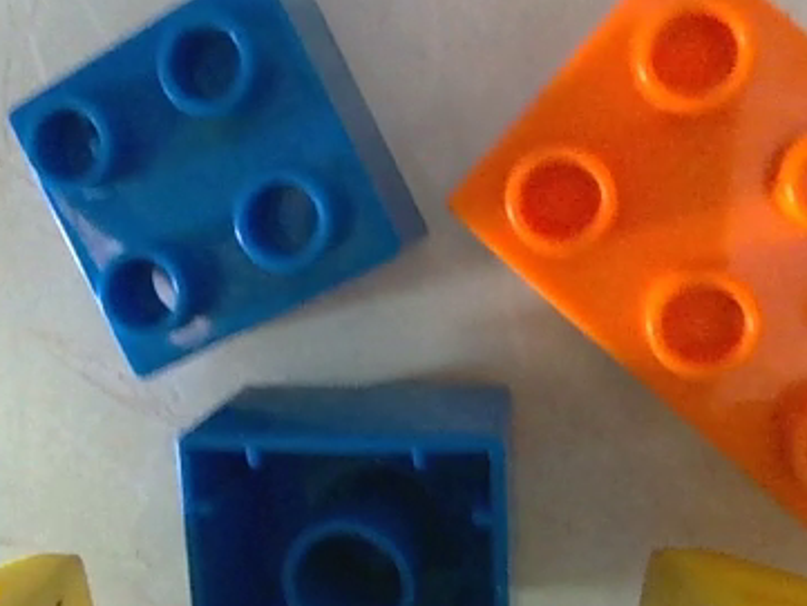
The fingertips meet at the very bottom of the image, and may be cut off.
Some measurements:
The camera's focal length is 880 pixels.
Right now, the orange eight-stud lego located at (796, 298) is 52 millimetres from the gripper tips.
Between the stud-up blue lego located at (215, 164) and the overturned blue lego located at (354, 566), the end effector is closest to the overturned blue lego.
